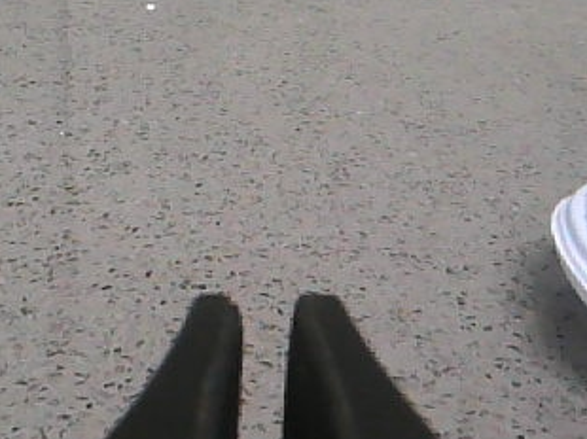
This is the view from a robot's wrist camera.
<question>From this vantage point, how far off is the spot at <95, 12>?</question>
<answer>about 42.9 cm</answer>
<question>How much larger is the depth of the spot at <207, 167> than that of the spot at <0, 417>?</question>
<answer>about 10.5 cm</answer>
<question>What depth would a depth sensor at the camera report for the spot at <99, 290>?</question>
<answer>about 25.5 cm</answer>
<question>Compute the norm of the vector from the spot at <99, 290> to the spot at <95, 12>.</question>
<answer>about 21.3 cm</answer>
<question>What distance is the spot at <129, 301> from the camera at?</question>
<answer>about 25.3 cm</answer>
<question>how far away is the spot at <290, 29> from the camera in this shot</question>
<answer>about 43.9 cm</answer>
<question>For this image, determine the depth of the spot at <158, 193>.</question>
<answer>about 30.0 cm</answer>
